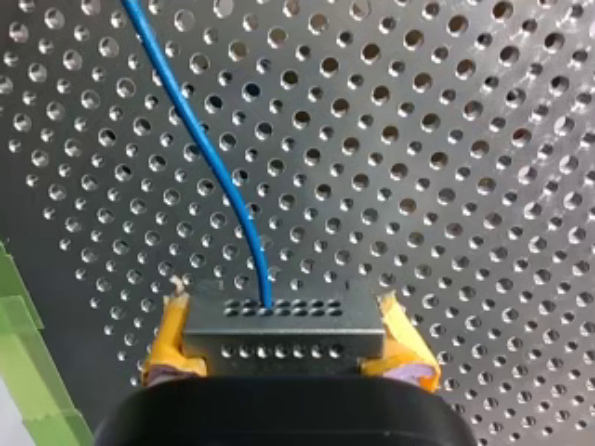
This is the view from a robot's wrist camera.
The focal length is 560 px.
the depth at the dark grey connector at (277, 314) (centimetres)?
About 11.6 centimetres

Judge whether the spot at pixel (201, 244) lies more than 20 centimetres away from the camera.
Yep

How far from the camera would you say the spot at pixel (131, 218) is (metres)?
About 0.308 metres

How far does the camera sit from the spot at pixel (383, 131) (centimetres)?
About 28.9 centimetres

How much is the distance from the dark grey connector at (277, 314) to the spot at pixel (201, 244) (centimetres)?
About 20.3 centimetres

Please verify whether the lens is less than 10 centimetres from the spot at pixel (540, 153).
Nope

